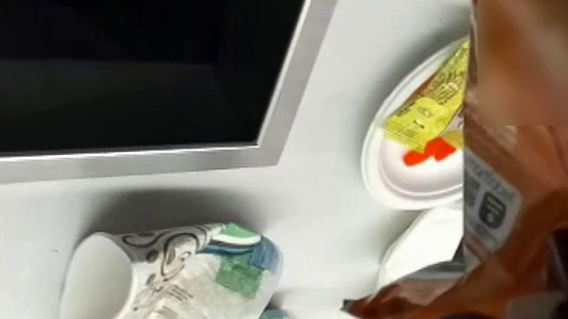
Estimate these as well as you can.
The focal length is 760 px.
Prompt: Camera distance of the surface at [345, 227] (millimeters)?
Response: ~546 millimeters.

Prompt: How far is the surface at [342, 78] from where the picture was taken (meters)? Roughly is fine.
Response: ~0.44 meters.

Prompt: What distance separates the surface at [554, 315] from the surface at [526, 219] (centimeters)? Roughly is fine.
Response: ~3 centimeters.

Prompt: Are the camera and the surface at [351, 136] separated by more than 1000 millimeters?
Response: No.

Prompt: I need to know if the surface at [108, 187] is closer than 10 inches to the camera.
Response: No.

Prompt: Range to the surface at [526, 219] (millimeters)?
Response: ~150 millimeters.

